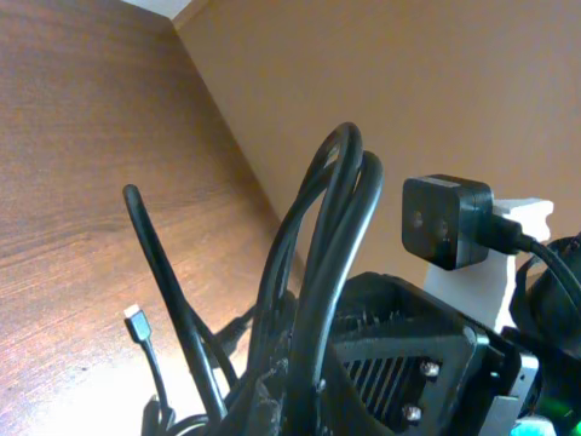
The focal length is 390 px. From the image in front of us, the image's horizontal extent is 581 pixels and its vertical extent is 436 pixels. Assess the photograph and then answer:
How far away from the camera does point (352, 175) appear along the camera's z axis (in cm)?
8.4

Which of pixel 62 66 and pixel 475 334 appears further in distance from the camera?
pixel 62 66

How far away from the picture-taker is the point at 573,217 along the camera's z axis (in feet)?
2.271

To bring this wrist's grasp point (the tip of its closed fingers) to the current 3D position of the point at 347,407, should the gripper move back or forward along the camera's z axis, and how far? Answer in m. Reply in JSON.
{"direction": "back", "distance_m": 0.034}

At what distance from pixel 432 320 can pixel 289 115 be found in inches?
29.53

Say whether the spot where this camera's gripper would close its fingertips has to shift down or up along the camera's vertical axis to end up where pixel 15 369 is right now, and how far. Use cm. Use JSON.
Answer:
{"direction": "down", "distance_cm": 10.4}

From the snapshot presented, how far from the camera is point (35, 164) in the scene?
0.471 m

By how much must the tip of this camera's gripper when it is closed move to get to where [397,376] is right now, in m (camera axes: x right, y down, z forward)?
(0.039, 0.029, 0.060)

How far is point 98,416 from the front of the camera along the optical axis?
15.89 inches

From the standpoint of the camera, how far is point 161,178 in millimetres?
641

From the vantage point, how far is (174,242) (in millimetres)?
600

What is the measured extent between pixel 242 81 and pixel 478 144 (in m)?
0.516

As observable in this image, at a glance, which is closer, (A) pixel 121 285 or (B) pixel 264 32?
(A) pixel 121 285

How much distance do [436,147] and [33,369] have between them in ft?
2.341

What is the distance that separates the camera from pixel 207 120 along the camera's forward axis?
0.845 m

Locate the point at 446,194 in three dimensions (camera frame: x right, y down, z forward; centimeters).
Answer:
(7.4, -1.1, 18.2)

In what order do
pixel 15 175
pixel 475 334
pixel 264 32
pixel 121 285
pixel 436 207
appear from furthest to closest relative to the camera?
pixel 264 32 → pixel 121 285 → pixel 15 175 → pixel 436 207 → pixel 475 334

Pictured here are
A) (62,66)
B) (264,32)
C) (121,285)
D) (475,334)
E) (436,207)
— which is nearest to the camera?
(475,334)

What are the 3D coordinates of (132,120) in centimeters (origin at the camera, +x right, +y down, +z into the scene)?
(-25.5, -15.8, 64.7)

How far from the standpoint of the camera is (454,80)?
72.8 cm

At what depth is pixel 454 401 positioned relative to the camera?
0.505 feet

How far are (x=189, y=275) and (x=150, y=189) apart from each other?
0.144 meters

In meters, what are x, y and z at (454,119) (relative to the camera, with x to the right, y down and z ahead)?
(0.316, -0.190, 0.741)

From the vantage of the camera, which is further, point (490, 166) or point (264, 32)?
point (264, 32)

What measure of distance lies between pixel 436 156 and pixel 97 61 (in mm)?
625

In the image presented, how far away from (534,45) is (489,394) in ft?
2.372

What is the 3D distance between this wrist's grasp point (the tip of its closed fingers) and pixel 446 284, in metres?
0.128
